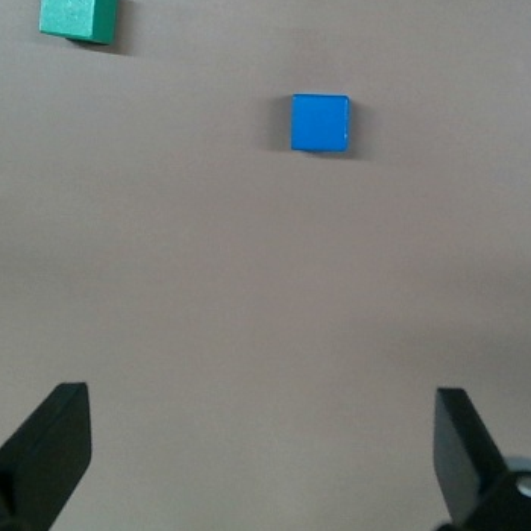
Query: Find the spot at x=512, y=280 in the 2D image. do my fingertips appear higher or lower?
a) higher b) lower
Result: b
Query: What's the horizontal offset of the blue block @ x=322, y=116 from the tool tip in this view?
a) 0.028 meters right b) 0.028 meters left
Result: a
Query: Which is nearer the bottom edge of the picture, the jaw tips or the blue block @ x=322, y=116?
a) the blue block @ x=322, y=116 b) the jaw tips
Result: b
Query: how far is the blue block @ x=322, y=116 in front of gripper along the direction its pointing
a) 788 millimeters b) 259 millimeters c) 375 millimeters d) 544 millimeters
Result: c
